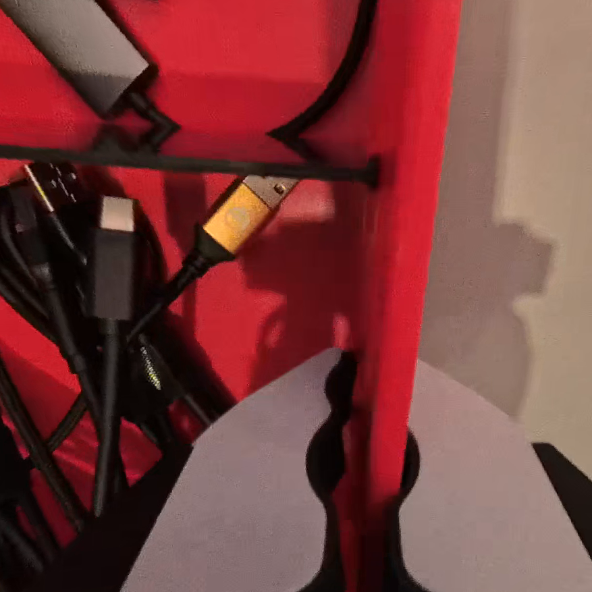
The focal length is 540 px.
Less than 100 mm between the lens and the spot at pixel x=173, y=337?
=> no
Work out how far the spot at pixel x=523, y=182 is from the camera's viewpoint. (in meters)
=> Roughly 0.166 m.
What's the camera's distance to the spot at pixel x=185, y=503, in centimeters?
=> The spot at pixel x=185, y=503 sits about 8.3 cm away.
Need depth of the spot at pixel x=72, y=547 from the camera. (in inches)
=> Depth: 3.0 in.
